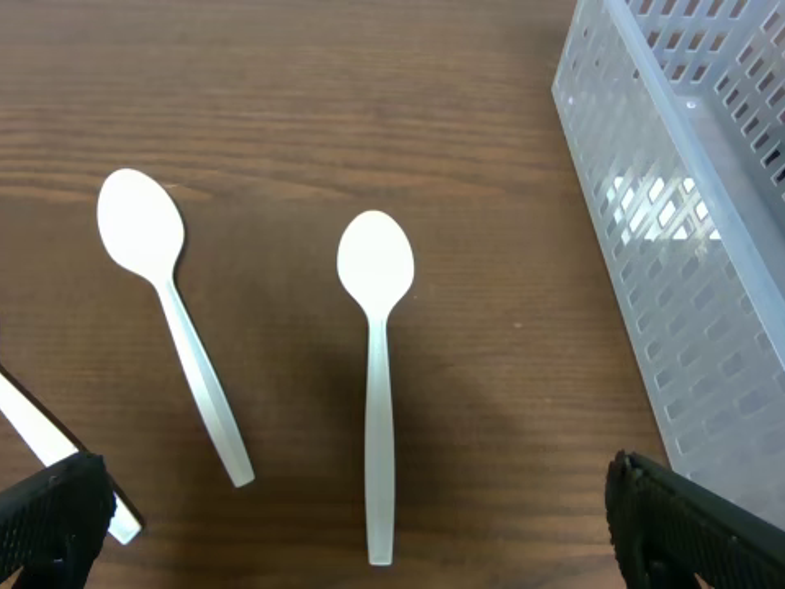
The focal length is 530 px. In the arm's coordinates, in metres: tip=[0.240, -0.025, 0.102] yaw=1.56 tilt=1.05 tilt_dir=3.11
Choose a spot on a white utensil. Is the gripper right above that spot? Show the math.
White utensil: at (139, 220)
Spot straight below the gripper: (333, 568)
Gap right in the picture ≈ -0.101 m
Gap up in the picture ≈ 0.152 m
Picture right, in the arm's axes = (cos(yaw), sin(yaw)) = (cos(1.56), sin(1.56)) = (0.011, 1.000)
Picture up, in the arm's axes = (-sin(yaw), cos(yaw)) = (-1.000, 0.011)
Move = gap right · picture right + gap up · picture up = -0.101 · (0.011, 1.000) + 0.152 · (-1.000, 0.011) = (-0.153, -0.099) m
Target = tip + move = (0.240, -0.025) + (-0.153, -0.099) = (0.087, -0.124) m
Length of the move = √((-0.153)² + (-0.099)²) = 0.182 m
Lined up (within 0.02 m)? 0.182 ≥ 0.02, so no
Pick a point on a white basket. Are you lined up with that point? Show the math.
White basket: at (713, 90)
Spot straight below the gripper: (333, 568)
Gap right in the picture ≈ 0.235 m
Gap up in the picture ≈ 0.276 m
Picture right, in the arm's axes = (cos(yaw), sin(yaw)) = (cos(1.56), sin(1.56)) = (0.011, 1.000)
Picture up, in the arm's axes = (-sin(yaw), cos(yaw)) = (-1.000, 0.011)
Move = gap right · picture right + gap up · picture up = 0.235 · (0.011, 1.000) + 0.276 · (-1.000, 0.011) = (-0.273, 0.238) m
Target = tip + move = (0.240, -0.025) + (-0.273, 0.238) = (-0.033, 0.213) m
Length of the move = √((-0.273)² + 0.238²) = 0.362 m
Lined up (within 0.02 m)? 0.362 ≥ 0.02, so no
